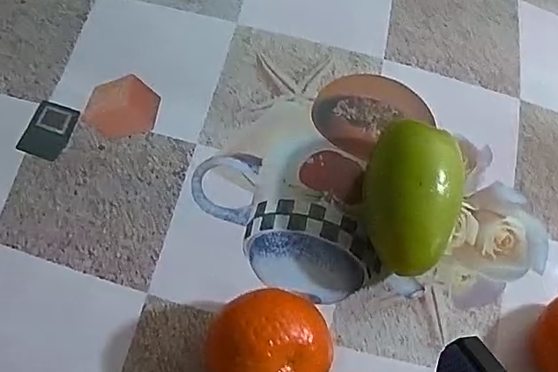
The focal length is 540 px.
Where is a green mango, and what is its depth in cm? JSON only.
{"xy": [416, 159], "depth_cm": 17.2}
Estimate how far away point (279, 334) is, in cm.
15.2
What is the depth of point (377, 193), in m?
0.177
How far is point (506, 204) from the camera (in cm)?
19.9
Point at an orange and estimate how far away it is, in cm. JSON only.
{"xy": [269, 351], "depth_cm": 15.0}
